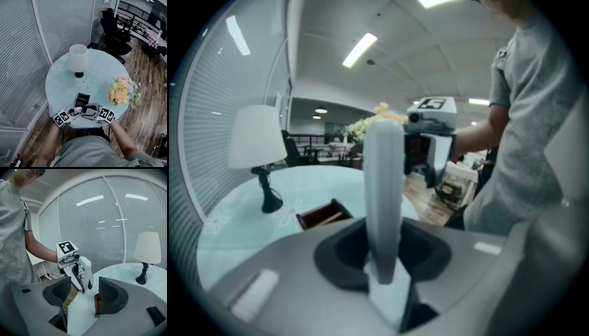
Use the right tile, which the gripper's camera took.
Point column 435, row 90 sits 3.14m from the camera.
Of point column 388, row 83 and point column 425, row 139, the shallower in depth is point column 425, row 139.
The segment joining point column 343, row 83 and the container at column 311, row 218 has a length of 3.93m.
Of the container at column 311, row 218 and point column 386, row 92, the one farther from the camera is point column 386, row 92.
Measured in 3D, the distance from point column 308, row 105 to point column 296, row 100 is 0.56m.
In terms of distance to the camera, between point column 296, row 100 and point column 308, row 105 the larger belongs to point column 308, row 105.
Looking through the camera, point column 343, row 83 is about 2.59m away.
